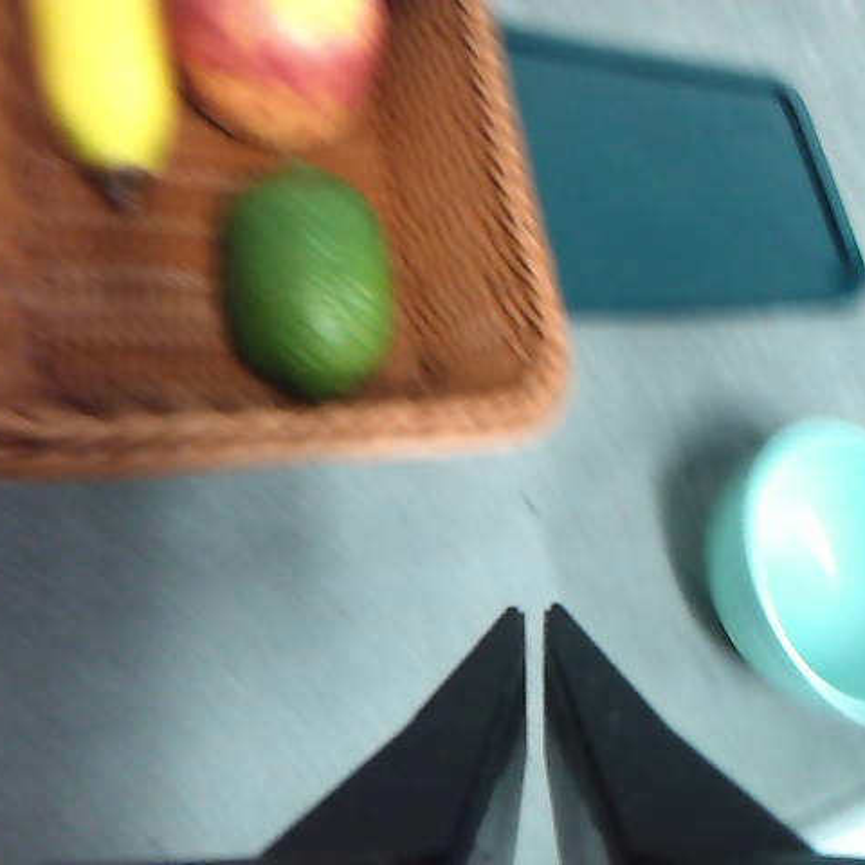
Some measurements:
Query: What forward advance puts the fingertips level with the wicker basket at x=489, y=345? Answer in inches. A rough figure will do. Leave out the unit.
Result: 7
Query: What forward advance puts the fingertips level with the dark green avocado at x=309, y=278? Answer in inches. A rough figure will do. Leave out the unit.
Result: 6
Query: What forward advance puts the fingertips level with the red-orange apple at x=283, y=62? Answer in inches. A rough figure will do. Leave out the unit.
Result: 8
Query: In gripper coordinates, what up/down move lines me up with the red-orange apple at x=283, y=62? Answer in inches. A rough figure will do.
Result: up 4
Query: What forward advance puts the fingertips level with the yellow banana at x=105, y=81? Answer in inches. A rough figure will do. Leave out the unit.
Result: 7
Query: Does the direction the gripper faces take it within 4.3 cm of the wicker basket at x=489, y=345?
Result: yes
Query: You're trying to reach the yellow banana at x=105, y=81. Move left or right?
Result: left
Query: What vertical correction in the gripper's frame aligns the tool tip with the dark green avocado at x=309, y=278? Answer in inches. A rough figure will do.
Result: up 1
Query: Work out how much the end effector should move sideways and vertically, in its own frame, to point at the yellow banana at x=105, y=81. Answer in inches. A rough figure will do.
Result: left 5 and up 3
